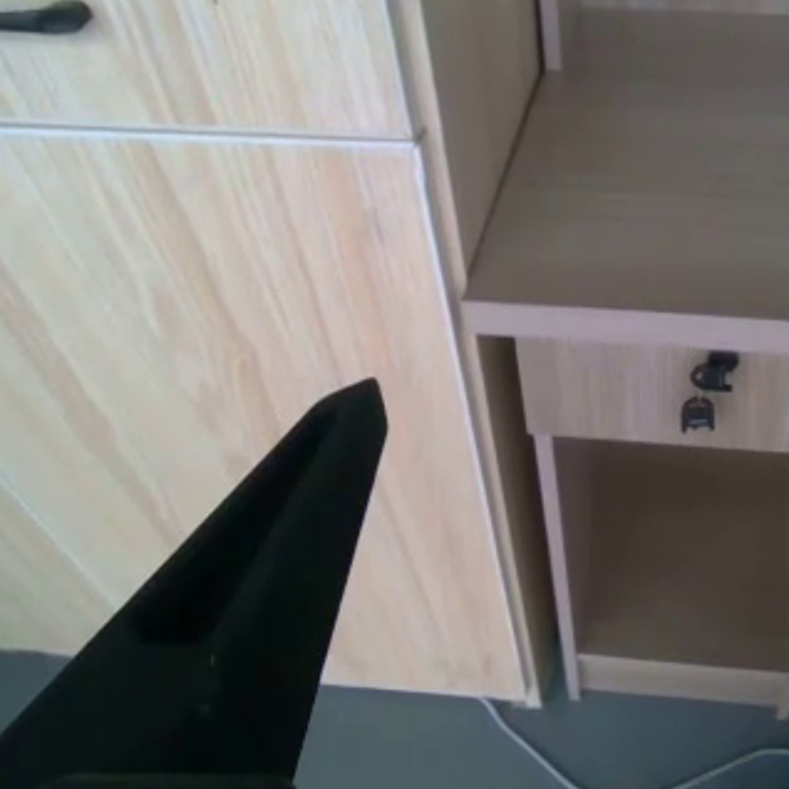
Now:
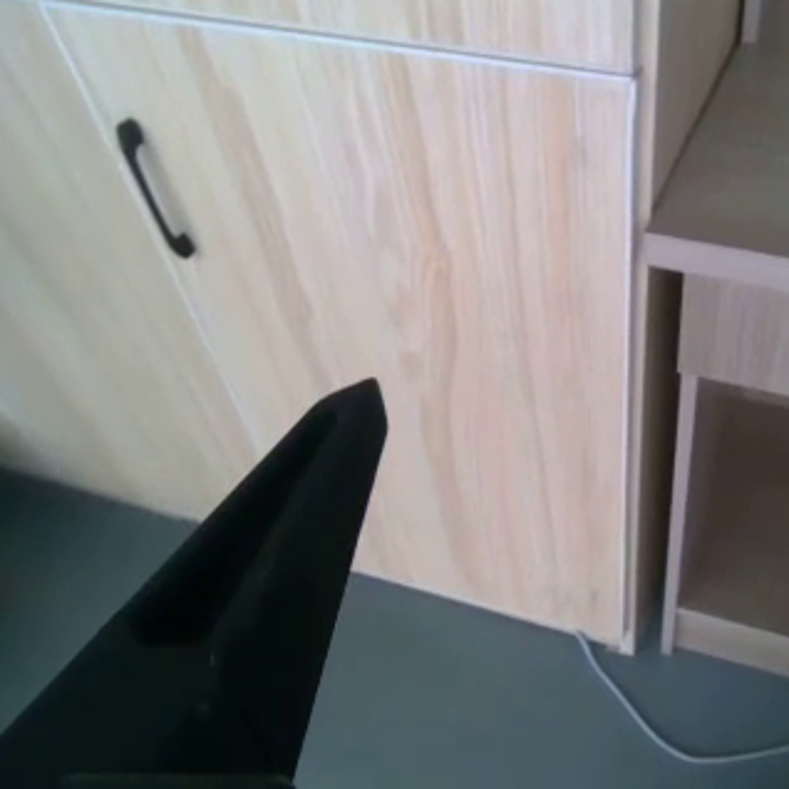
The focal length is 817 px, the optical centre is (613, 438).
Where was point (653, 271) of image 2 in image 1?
[482, 339]
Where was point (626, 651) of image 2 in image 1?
[532, 704]
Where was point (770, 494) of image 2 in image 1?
[656, 517]
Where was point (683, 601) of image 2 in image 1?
[582, 648]
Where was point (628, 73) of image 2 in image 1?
[409, 137]
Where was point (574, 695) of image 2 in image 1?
[485, 763]
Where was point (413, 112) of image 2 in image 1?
[173, 203]
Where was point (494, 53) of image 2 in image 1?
[253, 130]
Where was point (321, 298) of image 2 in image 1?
[116, 409]
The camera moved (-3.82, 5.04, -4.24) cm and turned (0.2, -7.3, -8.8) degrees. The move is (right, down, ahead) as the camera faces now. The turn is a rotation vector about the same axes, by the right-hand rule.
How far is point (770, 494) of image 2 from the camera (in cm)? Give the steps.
In image 1: (656, 517)
Lens distortion: small
Without the rotation = (656, 517) rotated by (-0.2, 7.3, 8.8) degrees = (748, 535)
Parallax in y = 535 - 494 = 41 px
Pixels from centre = 535 - 438 = 97 px
Depth = (focal length * move down - pixels from centre * move ahead) / parallax = (817 * 5.04 - 97 * (-4.24)) / 41 = (4117.68 - (-411.28)) / 41 = 4528.96 / 41 = 110.5 cm
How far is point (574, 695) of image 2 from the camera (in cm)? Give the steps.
In image 1: (485, 763)
Lens distortion: small
Without the rotation = (485, 763) rotated by (-0.2, 7.3, 8.8) degrees = (542, 746)
Parallax in y = 746 - 695 = 51 px
Pixels from centre = 746 - 438 = 308 px
Depth = (focal length * move down - pixels from centre * move ahead) / parallax = (817 * 5.04 - 308 * (-4.24)) / 51 = (4117.68 - (-1305.92)) / 51 = 5423.6 / 51 = 106.3 cm
